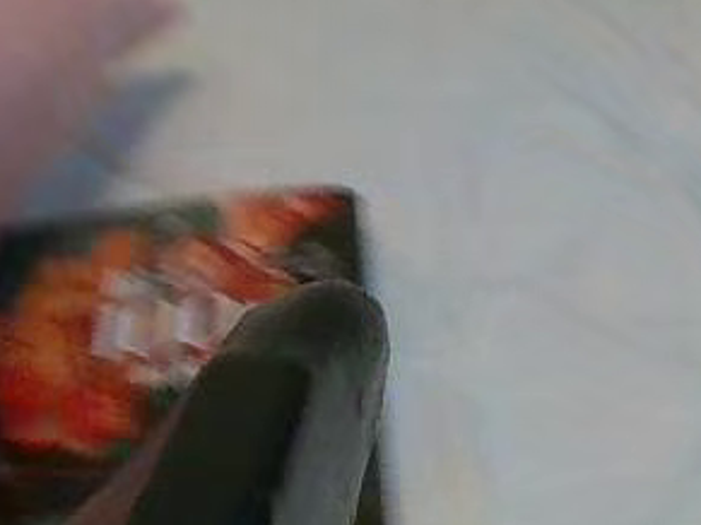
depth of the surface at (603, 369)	32.2 cm
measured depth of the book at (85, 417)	30.6 cm
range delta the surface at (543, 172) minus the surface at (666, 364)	9.9 cm
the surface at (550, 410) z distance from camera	30.9 cm
